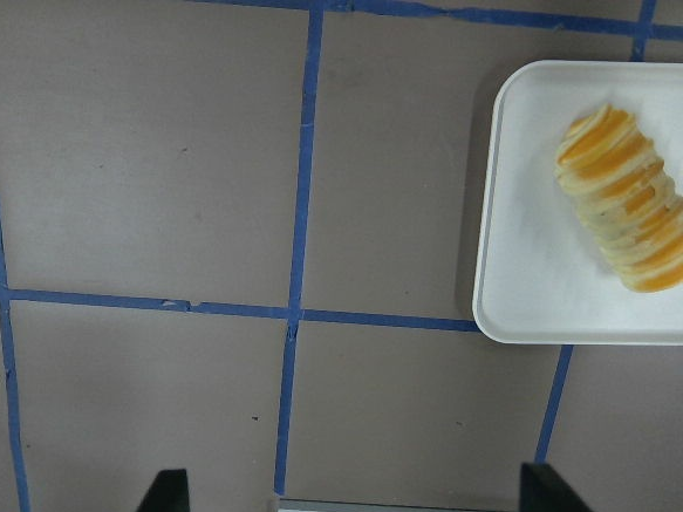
Suppose the bread @ 614,178 and a cup placed at the exact middle of the image trade positions. Which way does the bread @ 614,178 travel, right or left?

Left.

To set a cup down as far from the plate @ 546,286 as possible, which side of the image should it go on, left or right?

Left.

To move the bread @ 614,178 closer to the middle of the picture, which way would it have to go, left or right?

Left.

